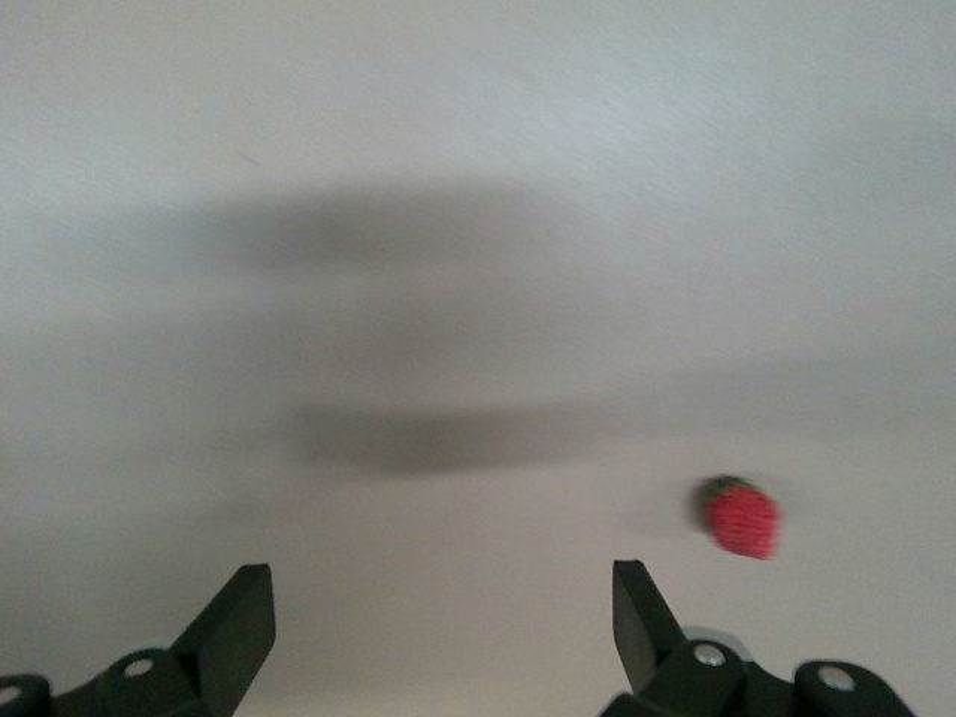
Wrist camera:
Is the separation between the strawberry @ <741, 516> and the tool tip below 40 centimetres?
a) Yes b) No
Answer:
a
